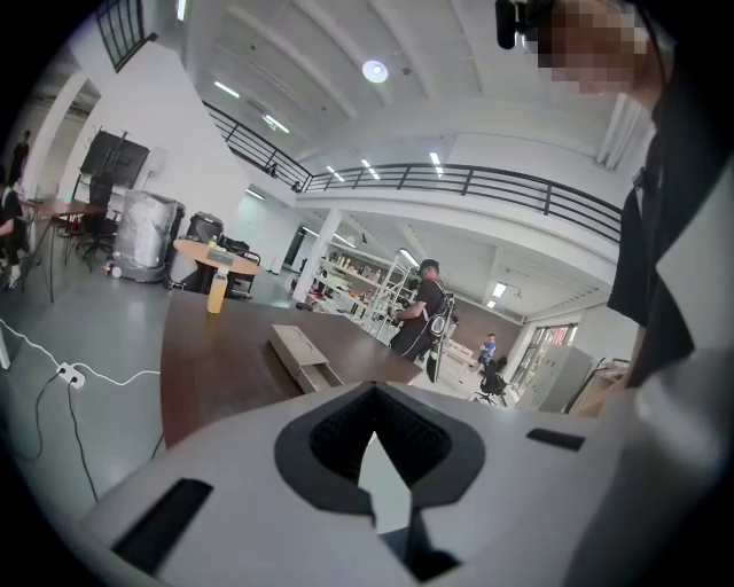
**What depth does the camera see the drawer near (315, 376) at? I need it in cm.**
54.9 centimeters from the camera.

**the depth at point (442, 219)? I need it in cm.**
It's roughly 232.5 centimeters from the lens.

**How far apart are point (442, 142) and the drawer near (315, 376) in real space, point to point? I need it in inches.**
About 230.1 inches.

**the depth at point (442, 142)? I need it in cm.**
365.0 centimeters, roughly.

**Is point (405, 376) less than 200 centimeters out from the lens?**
yes

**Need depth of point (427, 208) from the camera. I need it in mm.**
Its depth is about 2474 millimeters.

